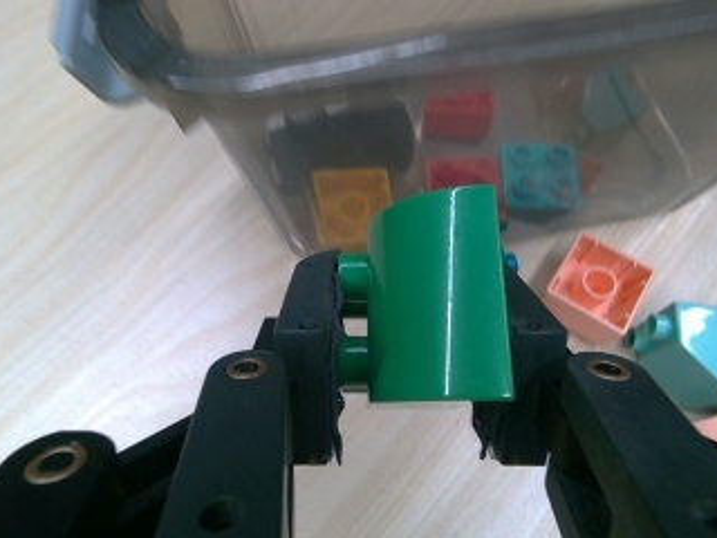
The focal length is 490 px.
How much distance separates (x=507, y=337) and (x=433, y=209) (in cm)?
2.5

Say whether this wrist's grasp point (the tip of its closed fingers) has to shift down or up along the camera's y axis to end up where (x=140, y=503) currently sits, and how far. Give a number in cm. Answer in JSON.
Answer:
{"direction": "down", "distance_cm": 2.3}

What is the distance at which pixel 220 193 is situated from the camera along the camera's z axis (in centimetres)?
24.0

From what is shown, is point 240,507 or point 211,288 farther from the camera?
point 211,288

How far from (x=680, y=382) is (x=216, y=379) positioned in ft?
0.596

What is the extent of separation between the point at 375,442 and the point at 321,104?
0.135 m

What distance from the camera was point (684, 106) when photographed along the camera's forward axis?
0.138 m

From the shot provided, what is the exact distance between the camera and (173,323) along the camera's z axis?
0.213 metres

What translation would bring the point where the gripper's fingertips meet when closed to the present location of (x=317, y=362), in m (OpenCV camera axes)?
(-0.016, 0.007, -0.037)

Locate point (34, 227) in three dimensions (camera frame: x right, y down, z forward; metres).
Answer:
(-0.159, -0.020, 0.237)

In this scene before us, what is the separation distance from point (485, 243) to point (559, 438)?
1.28 inches

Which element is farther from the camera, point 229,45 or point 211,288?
point 211,288

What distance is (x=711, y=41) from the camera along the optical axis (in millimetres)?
101

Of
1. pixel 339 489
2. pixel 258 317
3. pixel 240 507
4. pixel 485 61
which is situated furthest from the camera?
pixel 258 317

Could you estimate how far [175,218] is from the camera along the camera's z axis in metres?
0.235

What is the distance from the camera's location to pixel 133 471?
6.5cm

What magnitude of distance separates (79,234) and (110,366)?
2.80 inches

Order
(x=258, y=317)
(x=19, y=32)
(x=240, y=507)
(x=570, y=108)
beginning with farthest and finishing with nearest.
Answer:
(x=19, y=32) → (x=258, y=317) → (x=570, y=108) → (x=240, y=507)

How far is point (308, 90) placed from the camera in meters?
0.098

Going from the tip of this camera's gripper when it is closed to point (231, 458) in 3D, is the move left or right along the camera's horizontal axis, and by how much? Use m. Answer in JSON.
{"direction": "left", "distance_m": 0.024}

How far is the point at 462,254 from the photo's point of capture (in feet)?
0.265

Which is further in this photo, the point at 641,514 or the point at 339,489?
the point at 339,489

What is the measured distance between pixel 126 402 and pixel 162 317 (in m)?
0.038

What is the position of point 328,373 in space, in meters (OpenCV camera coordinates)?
(-0.005, 0.017, 0.078)

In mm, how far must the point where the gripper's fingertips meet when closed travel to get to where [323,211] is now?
66

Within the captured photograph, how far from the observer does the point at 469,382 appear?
0.244 ft

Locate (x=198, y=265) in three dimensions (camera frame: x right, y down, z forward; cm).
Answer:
(-7.4, -0.2, 22.4)
